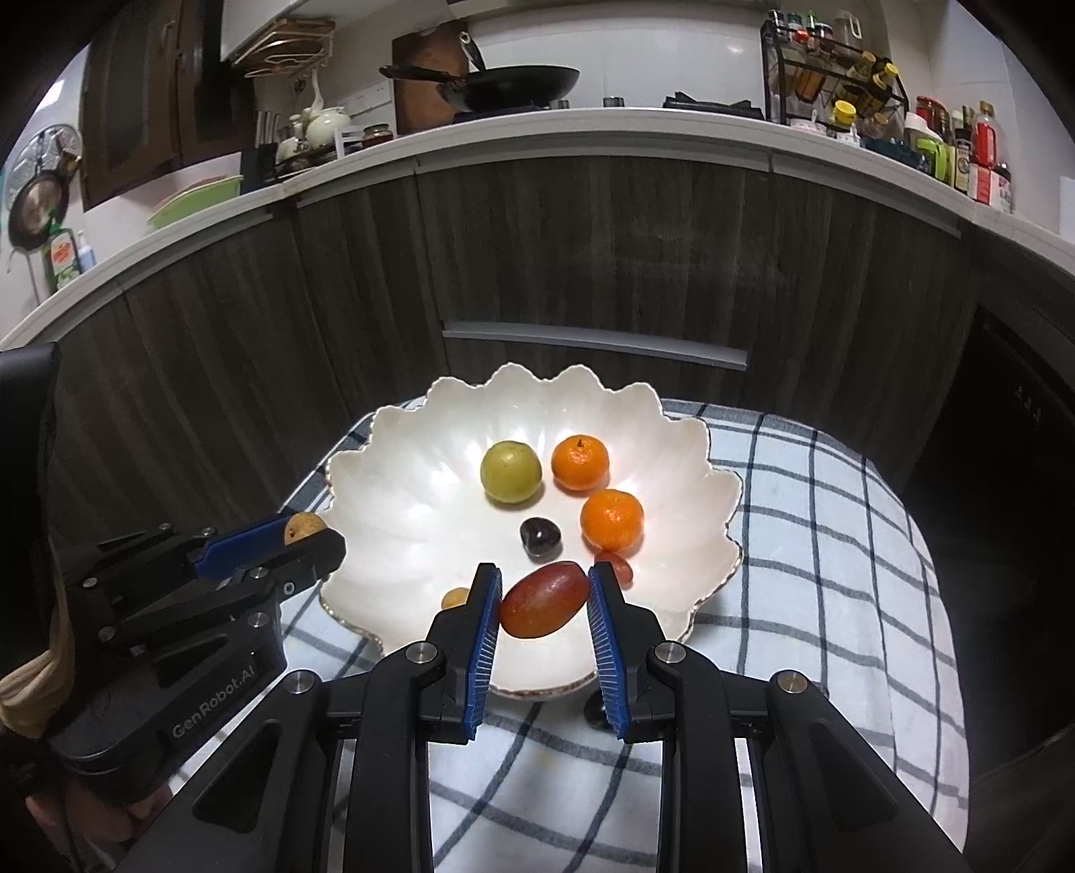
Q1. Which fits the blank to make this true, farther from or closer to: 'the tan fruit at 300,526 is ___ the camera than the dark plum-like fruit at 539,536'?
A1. Closer to.

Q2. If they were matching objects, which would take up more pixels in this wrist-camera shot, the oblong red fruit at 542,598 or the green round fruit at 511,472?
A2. The oblong red fruit.

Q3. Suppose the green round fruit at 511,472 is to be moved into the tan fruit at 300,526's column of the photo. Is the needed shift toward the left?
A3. Yes.

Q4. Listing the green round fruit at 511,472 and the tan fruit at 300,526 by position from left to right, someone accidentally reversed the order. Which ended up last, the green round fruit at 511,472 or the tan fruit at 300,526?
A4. The tan fruit.

